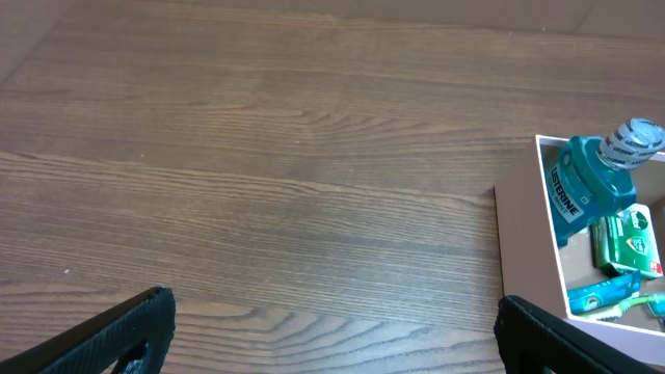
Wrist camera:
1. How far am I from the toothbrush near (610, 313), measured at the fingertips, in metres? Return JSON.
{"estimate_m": 0.395}
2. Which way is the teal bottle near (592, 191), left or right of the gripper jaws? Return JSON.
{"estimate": "right"}
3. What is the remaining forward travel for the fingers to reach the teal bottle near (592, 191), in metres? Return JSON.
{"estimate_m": 0.191}
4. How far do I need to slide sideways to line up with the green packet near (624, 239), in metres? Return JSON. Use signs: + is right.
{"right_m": 0.321}
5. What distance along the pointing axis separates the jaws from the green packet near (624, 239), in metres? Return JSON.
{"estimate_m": 0.235}
